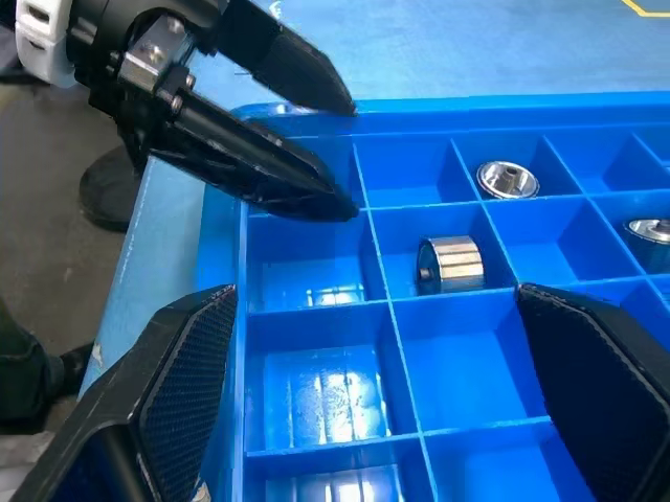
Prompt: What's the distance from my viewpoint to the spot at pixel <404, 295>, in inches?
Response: About 8.1 in

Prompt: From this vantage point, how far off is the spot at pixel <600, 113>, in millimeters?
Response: About 225 mm

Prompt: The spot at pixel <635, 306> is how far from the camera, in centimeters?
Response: About 17.8 cm

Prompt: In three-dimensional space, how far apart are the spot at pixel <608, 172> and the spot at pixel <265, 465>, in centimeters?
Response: About 25.5 cm

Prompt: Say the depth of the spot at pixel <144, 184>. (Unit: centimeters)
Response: About 26.1 cm

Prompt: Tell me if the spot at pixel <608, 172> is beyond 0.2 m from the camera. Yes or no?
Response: Yes

